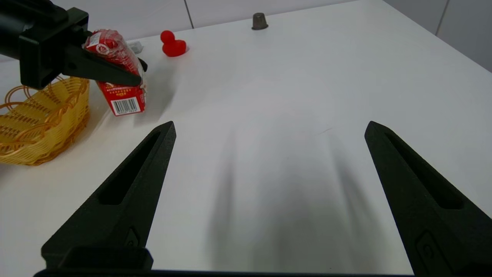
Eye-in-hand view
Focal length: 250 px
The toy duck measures 4.2 centimeters across.
